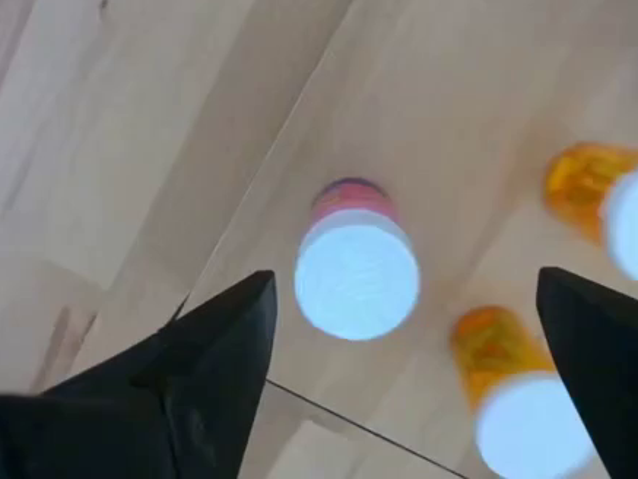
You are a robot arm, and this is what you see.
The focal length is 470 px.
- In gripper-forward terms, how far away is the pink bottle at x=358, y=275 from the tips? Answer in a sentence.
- Depth-wise, along the approach, the pink bottle at x=358, y=275 lies in front of the fingers by 35 millimetres.
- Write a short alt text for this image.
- A gripper's dark fingers above white-capped bottles on a pale wooden surface.
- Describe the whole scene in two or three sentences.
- Three bottles with white caps stand on a light wooden surface, seen from above. One has a pinkish-red body and is near the middle, while two with translucent orange bodies are toward the right. The dark fingers of a gripper reach into view from the lower left and the right edge.
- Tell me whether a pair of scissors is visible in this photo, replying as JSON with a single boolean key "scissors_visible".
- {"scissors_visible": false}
